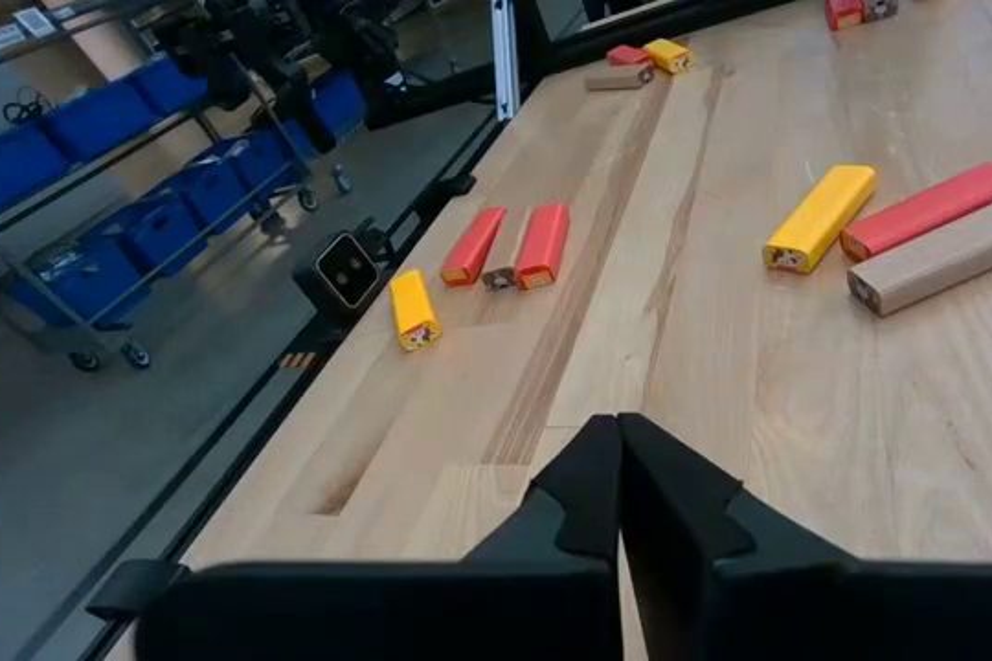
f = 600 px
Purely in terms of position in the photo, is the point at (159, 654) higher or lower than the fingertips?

Lower

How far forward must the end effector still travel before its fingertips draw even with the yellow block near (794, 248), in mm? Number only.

182

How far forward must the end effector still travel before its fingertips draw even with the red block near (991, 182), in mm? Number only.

176

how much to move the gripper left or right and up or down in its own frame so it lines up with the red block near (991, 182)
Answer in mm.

181 to the right / 27 up

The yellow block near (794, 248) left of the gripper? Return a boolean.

False

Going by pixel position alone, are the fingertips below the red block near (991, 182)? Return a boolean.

True

